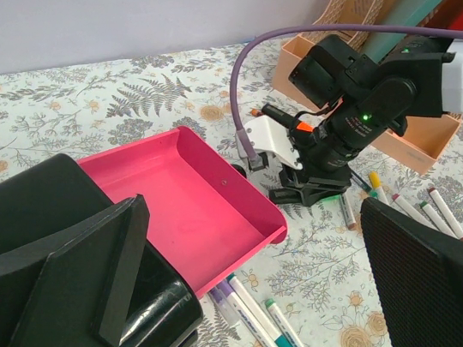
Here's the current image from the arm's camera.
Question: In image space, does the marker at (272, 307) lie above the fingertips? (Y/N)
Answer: N

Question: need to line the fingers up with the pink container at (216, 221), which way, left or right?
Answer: Left

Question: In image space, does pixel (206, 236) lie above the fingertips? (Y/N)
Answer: N

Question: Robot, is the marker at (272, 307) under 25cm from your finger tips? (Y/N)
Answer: N

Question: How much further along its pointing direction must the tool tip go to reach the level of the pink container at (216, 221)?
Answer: 0.113m

